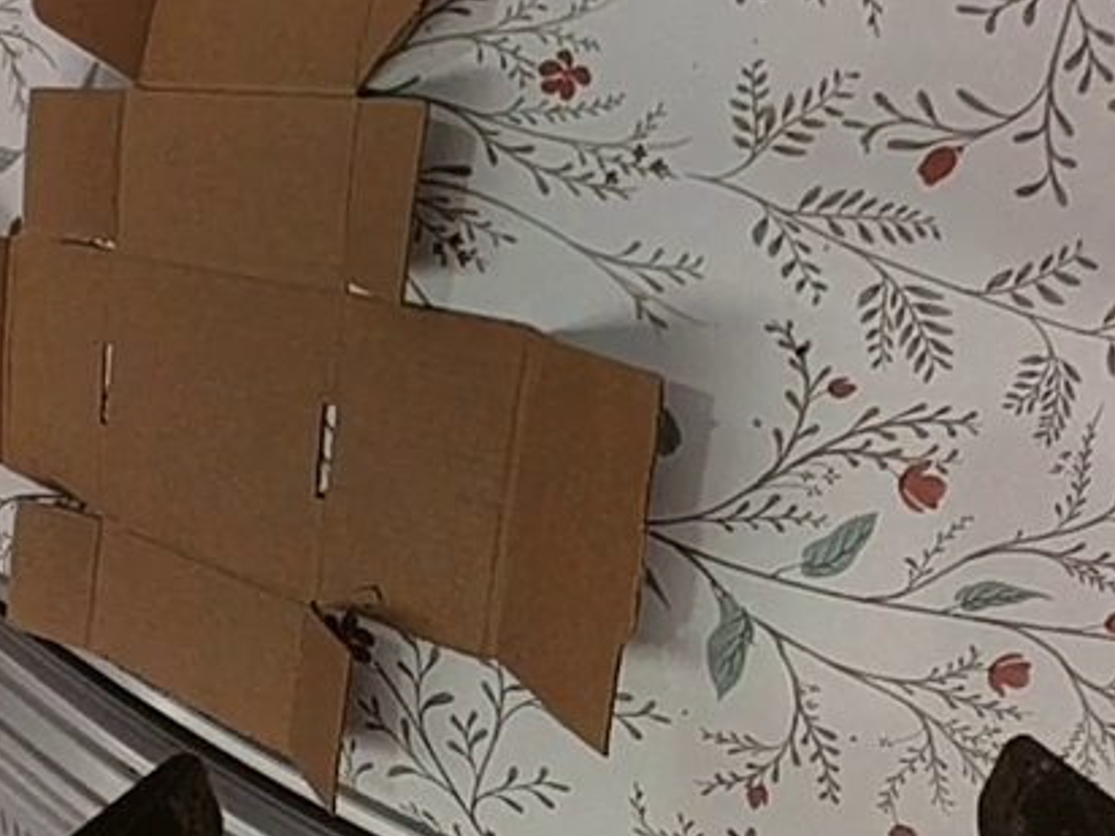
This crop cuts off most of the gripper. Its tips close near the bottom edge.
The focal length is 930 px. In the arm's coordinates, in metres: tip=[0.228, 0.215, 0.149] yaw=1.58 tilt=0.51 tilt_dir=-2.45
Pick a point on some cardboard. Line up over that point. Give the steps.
Cardboard: at (288, 450)
Spot straight below the gripper: (786, 514)
Error right in the image ~ -0.154 m
Error up in the image ~ 0.011 m
Image right, in the arm's axes = (cos(yaw), sin(yaw)) = (cos(1.58), sin(1.58)) = (-0.009, 1.000)
Image up, in the arm's axes = (-sin(yaw), cos(yaw)) = (-1.000, -0.009)
Move = error right * image right + error up * image up = -0.154 * (-0.009, 1.000) + 0.011 * (-1.000, -0.009) = (-0.010, -0.154) m
New position = tip + move = (0.228, 0.215) + (-0.010, -0.154) = (0.218, 0.061) m
Length of the move = sqrt((-0.010)**2 + (-0.154)**2) = 0.154 m
Lined up before the move (within 0.02 m)? 0.154 >= 0.02, so no
